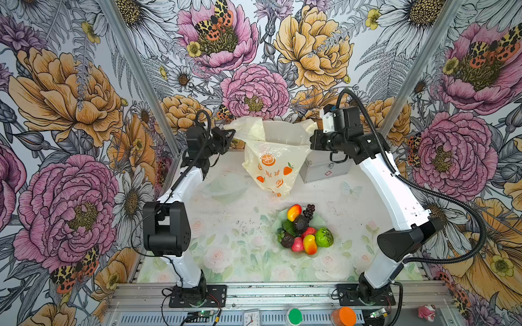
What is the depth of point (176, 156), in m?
1.278
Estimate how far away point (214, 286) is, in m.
0.771
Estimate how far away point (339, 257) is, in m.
0.845
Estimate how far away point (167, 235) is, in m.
0.489
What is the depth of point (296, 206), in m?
0.894
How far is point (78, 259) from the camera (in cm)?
62.3
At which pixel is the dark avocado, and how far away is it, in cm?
(301, 223), 83.0 cm
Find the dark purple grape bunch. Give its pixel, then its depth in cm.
(308, 213), 90.3 cm
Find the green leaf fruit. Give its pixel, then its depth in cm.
(288, 226), 86.4 cm
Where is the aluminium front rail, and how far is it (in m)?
(435, 293), 0.768 m
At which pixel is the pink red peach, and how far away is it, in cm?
(297, 245), 81.4 cm
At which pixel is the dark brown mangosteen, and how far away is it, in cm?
(287, 241), 80.8 cm
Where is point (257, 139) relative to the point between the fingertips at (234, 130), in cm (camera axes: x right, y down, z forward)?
9.7, 3.8, -1.2
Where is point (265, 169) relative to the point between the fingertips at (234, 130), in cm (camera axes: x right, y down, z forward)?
12.9, 16.0, -3.3
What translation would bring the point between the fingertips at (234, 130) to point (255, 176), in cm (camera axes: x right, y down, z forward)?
8.6, 19.2, 4.3
